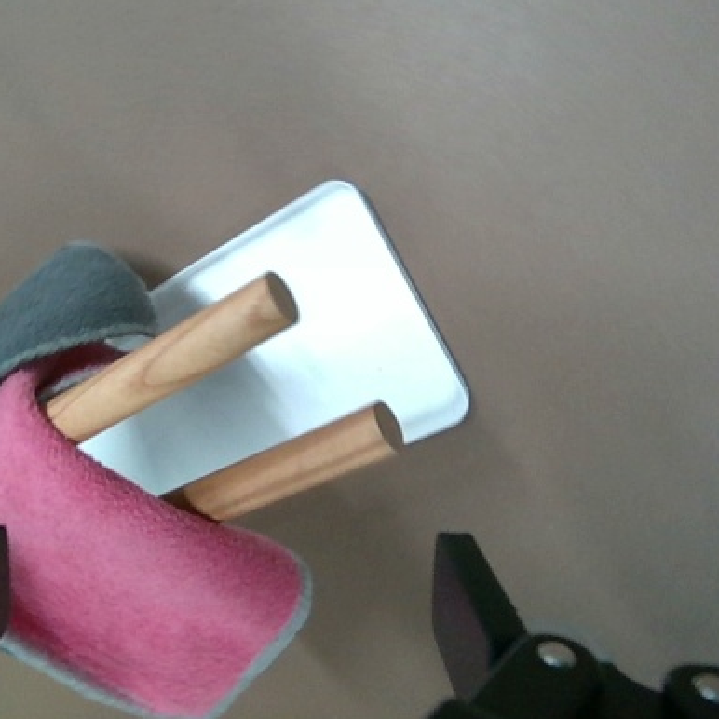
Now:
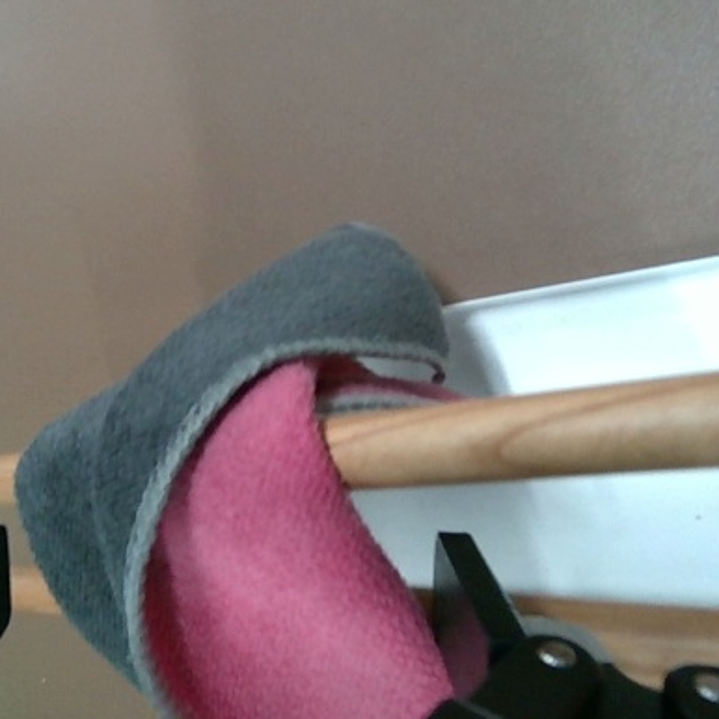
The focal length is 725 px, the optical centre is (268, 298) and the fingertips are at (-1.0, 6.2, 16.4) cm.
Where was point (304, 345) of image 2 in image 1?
[20, 357]
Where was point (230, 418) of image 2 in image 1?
out of view
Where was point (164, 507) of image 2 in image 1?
out of view
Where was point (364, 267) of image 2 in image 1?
[69, 280]
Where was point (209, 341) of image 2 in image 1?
out of view
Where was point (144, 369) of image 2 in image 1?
out of view
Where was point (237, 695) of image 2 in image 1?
[70, 615]
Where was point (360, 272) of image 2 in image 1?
[66, 286]
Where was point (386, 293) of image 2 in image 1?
[86, 295]
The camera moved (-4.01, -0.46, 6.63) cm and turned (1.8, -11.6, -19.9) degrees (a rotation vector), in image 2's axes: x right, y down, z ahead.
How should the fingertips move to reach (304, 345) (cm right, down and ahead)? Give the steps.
Match in image 1: (20, 357)
Lens distortion: small
With the camera's turn undone = (20, 357) rotated by (-1.8, 11.6, 19.9) degrees = (164, 317)
Disparity in x = 164 - 304 = -140 px
Pixels from centre = 164 - 268 = -104 px
Depth = (focal length * move right - pixels from centre * move ahead) / disparity = (725 * (-4.01) - (-104) * 6.63) / (-140) = (-2907.25 - (-689.52)) / (-140) = -2217.73 / (-140) = 15.8 cm
Right of the camera = (x - centre x) * depth / focal length = (304 - 268) * 15.8 / 725 = 0.8 cm
Down from the camera = (y - centre y) * depth / focal length = (345 - 298) * 15.8 / 725 = 1.0 cm
From the fingertips = (right, down, depth) - fingertips = (0.8, 1.0, 15.8) - (-1.0, 6.2, 16.4) = (1.8, -5.2, -0.6) cm
Would closing now pinch that exact spot? no
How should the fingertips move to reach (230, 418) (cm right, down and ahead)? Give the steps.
Match in image 1: out of view, so can't triangulate
Depth by eye ≈ 14.5 cm
Right of the camera = (x - centre x) * depth / focal length = (230 - 268) * 14.5 / 725 = -0.8 cm
Down from the camera = (y - centre y) * depth / focal length = (418 - 298) * 14.5 / 725 = 2.4 cm
From the fingertips = (right, down, depth) - fingertips = (-0.8, 2.4, 14.5) - (-1.0, 6.2, 16.4) = (0.2, -3.8, -1.9) cm
Would closing now pinch that exact spot? no
